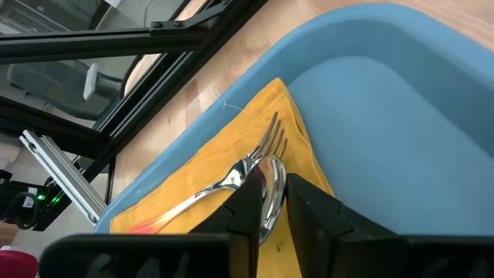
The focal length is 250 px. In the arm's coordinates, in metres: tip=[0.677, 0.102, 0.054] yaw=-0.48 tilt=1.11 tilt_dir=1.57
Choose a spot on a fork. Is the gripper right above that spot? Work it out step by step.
Fork: at (231, 179)
Where the gripper would land: (317, 203)
Gap right in the image ≈ -0.052 m
Gap up in the image ≈ 0.024 m
Image right, in the arm's axes = (cos(yaw), sin(yaw)) = (cos(-0.48), sin(-0.48)) = (0.887, -0.462)
Image up, in the arm's axes = (-sin(yaw), cos(yaw)) = (0.462, 0.887)
Move = gap right × image right + gap up × image up = -0.052 × (0.887, -0.462) + 0.024 × (0.462, 0.887) = (-0.035, 0.045) m
Target = tip + move = (0.677, 0.102) + (-0.035, 0.045) = (0.642, 0.147) m
Length of the move = √((-0.035)² + 0.045²) = 0.057 m
Lined up (within 0.02 m)? 0.057 ≥ 0.02, so no
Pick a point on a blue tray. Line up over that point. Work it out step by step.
Blue tray: at (370, 100)
Where the gripper would land: (317, 203)
Gap right in the image ≈ 0.041 m
Gap up in the image ≈ 0.047 m
Image right, in the arm's axes = (cos(yaw), sin(yaw)) = (cos(-0.48), sin(-0.48)) = (0.887, -0.462)
Image up, in the arm's axes = (-sin(yaw), cos(yaw)) = (0.462, 0.887)
Move = gap right × image right + gap up × image up = 0.041 × (0.887, -0.462) + 0.047 × (0.462, 0.887) = (0.058, 0.023) m
Target = tip + move = (0.677, 0.102) + (0.058, 0.023) = (0.735, 0.125) m
Length of the move = √(0.058² + 0.023²) = 0.062 m
Lined up before the move (within 0.02 m)? 0.062 ≥ 0.02, so no
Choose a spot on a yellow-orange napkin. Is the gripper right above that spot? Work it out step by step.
Yellow-orange napkin: at (224, 154)
Where the gripper would land: (317, 203)
Gap right in the image ≈ -0.060 m
Gap up in the image ≈ 0.046 m
Image right, in the arm's axes = (cos(yaw), sin(yaw)) = (cos(-0.48), sin(-0.48)) = (0.887, -0.462)
Image up, in the arm's axes = (-sin(yaw), cos(yaw)) = (0.462, 0.887)
Move = gap right × image right + gap up × image up = -0.060 × (0.887, -0.462) + 0.046 × (0.462, 0.887) = (-0.032, 0.069) m
Target = tip + move = (0.677, 0.102) + (-0.032, 0.069) = (0.645, 0.171) m
Length of the move = √((-0.032)² + 0.069²) = 0.076 m
Lined up (within 0.02 m)? 0.076 ≥ 0.02, so no
